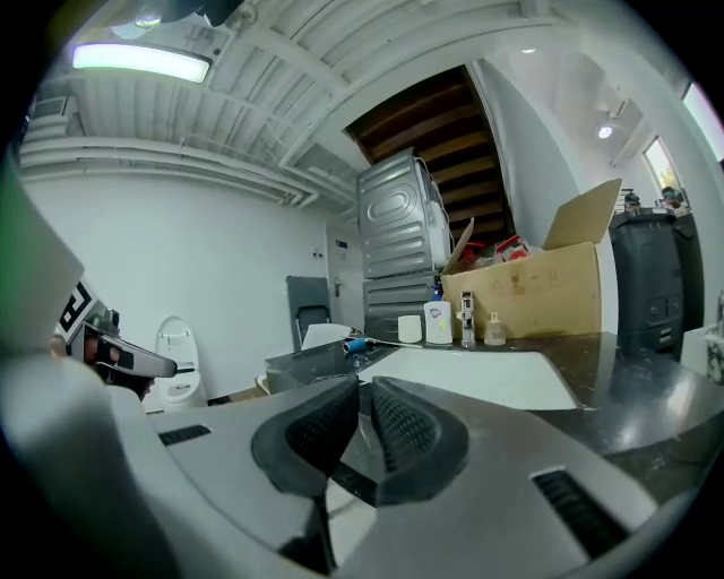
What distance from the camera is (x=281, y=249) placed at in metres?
2.265

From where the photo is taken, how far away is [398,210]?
1.028m

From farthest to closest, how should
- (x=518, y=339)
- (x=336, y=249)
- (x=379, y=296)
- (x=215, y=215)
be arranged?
(x=336, y=249) → (x=215, y=215) → (x=379, y=296) → (x=518, y=339)

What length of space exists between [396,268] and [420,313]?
31.3 centimetres

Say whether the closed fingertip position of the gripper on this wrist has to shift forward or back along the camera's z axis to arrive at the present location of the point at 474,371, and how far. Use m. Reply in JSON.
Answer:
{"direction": "forward", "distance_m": 0.221}

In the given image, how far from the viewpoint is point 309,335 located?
1.225 meters

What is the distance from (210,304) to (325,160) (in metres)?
2.289

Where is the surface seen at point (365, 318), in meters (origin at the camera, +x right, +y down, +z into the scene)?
(0.014, 0.200, 1.209)

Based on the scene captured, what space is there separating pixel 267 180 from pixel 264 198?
1.111 ft

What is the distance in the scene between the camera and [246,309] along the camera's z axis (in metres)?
1.835

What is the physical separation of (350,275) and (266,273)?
1.611m

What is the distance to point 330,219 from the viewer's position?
10.031 ft

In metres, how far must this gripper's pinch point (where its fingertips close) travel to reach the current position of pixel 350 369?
0.344

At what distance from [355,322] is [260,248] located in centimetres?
213.6

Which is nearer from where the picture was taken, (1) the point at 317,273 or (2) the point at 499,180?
(2) the point at 499,180

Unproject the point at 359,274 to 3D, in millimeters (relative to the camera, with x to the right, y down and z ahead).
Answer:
(-100, -337, 3542)

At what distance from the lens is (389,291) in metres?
1.085

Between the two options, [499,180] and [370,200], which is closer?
[370,200]

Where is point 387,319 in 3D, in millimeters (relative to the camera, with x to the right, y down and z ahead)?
(153, 190, 1094)

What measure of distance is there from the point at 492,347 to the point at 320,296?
2.292 metres

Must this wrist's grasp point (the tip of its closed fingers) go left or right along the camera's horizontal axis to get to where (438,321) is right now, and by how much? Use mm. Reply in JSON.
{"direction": "right", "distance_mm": 263}

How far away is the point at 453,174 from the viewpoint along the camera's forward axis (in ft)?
5.155

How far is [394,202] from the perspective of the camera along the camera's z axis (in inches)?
41.21

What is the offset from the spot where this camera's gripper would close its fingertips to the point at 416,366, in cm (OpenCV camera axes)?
(14.1, 14.2, 29.6)

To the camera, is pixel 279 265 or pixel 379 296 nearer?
pixel 379 296

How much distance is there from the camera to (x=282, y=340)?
7.074 ft

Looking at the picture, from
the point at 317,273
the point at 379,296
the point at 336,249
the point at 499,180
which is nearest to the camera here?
the point at 379,296
